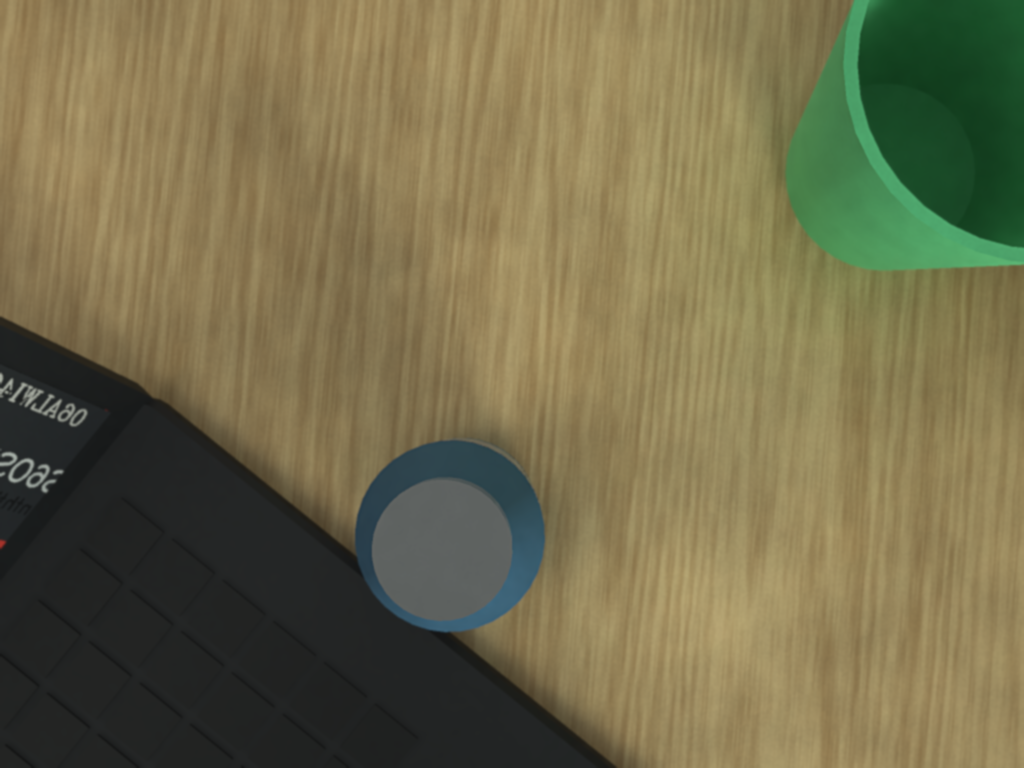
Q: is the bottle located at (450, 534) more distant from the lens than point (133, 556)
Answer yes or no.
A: No.
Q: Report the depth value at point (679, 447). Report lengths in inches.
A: 14.1 inches.
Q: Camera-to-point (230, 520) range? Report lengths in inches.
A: 13.6 inches.
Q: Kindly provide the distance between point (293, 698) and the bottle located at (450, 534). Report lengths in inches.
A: 4.7 inches.
